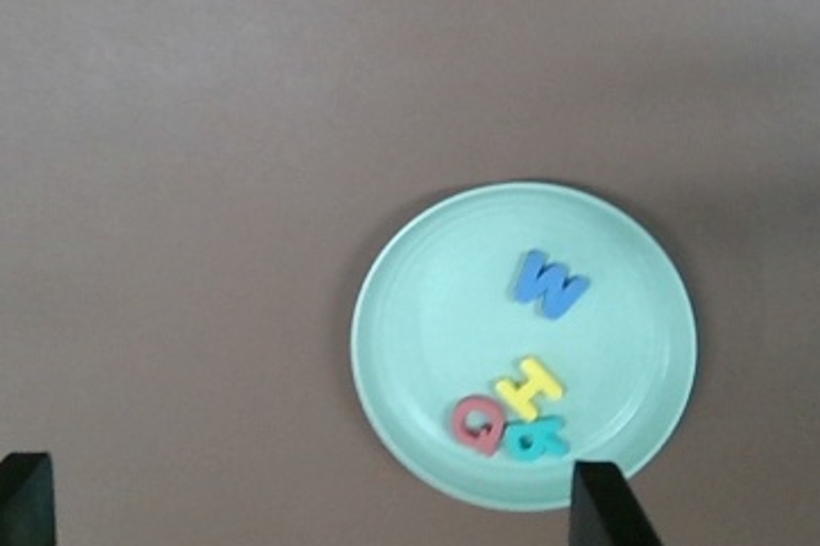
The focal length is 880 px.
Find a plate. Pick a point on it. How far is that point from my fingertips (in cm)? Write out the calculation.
Where the fingertips would meet: pixel (314, 504), depth ≈ 16.4 cm
Plate: pixel (522, 293), depth ≈ 52.9 cm
Forward = object depth - fingertip depth = 52.9 - 16.4 = 36.5 cm
Right of the fingertips ≈ 10.2 cm
Down from the fingertips ≈ 1.0 cm
Straight-line distance = sqrt(forward^2 + right^2 + down^2) = sqrt(36.5^2 + 10.2^2 + 1.0^2) = 37.9 cm
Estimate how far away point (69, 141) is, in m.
0.551
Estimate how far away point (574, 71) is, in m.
0.515
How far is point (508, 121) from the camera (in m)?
0.523
